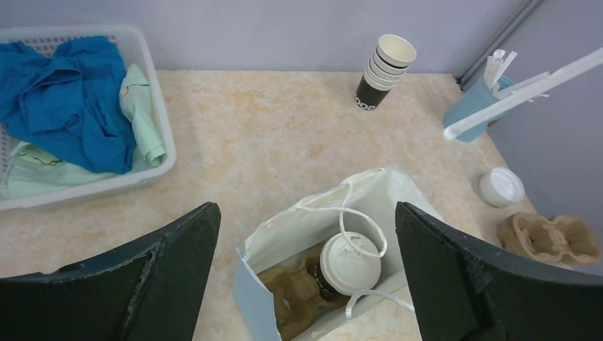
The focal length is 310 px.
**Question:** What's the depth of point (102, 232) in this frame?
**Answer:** About 502 mm.

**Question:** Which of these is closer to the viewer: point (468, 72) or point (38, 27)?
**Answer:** I'd say point (38, 27).

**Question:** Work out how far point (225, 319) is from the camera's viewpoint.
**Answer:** That's 486 mm.

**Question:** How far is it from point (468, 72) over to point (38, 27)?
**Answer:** Around 1104 mm.

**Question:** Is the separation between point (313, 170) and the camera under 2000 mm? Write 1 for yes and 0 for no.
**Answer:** 1

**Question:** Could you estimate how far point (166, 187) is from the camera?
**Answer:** Approximately 567 mm.

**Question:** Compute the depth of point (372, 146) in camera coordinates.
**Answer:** Around 745 mm.

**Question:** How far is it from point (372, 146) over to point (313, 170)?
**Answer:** About 173 mm.

